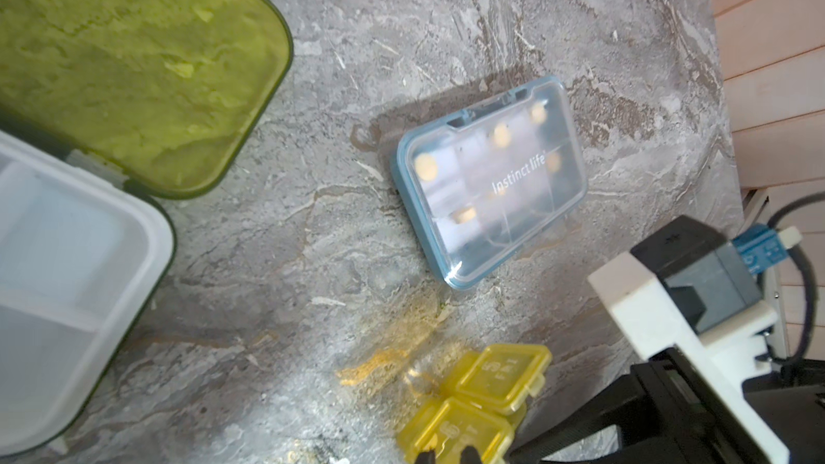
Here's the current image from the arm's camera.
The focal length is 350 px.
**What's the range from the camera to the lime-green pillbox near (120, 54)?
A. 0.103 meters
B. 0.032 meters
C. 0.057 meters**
A. 0.103 meters

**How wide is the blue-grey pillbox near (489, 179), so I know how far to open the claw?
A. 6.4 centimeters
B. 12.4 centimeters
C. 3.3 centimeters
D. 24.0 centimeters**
A. 6.4 centimeters

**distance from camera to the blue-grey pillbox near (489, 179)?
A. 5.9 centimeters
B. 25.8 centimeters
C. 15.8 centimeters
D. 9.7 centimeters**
C. 15.8 centimeters

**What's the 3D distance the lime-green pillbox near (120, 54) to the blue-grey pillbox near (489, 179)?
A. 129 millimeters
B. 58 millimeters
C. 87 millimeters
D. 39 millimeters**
A. 129 millimeters

